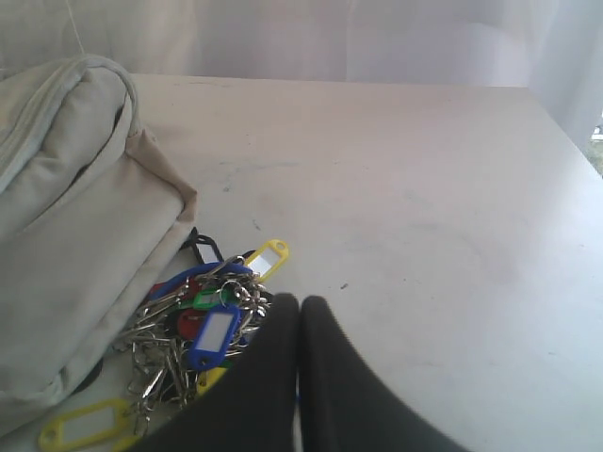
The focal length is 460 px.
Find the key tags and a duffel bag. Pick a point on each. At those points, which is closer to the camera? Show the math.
Key tags: at (206, 325), depth ≈ 28.9 cm
Duffel bag: at (66, 236), depth ≈ 32.5 cm
Depths: 28.9 < 32.5
Closer to the camera: key tags
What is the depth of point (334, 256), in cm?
38.1
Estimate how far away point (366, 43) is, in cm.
70.9
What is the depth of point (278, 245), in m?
0.387
